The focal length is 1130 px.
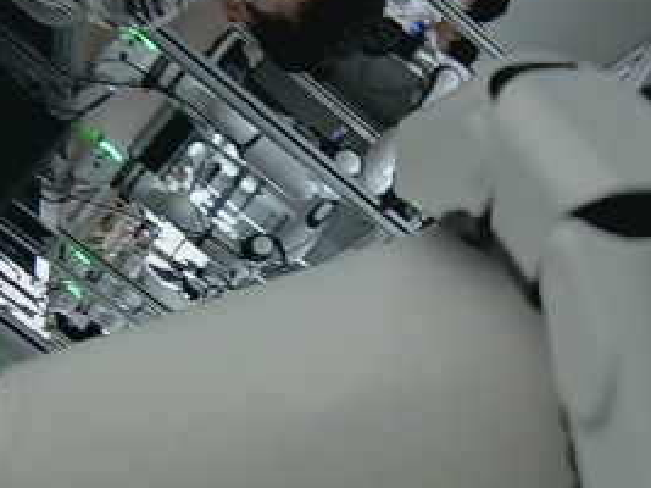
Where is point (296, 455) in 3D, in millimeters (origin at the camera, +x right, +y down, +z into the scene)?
(-3, 20, 108)

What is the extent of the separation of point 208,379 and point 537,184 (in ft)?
0.134

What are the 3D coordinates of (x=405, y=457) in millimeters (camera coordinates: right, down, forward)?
(8, 20, 105)

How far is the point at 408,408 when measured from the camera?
107mm

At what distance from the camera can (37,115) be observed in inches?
29.82

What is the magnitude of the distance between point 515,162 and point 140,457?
0.048 meters

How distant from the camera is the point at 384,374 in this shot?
0.109 meters

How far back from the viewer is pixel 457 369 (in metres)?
0.107

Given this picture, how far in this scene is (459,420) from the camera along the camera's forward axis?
10.5cm

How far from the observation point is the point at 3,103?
74.0 cm

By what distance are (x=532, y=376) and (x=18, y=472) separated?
0.055m

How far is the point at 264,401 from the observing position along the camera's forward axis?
0.113m

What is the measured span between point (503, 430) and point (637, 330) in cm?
2.4

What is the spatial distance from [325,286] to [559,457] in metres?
0.034

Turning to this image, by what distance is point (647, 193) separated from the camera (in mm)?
92

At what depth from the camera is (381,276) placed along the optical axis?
0.121 metres

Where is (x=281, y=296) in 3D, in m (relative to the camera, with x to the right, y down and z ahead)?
(-0.005, 0.006, 0.127)
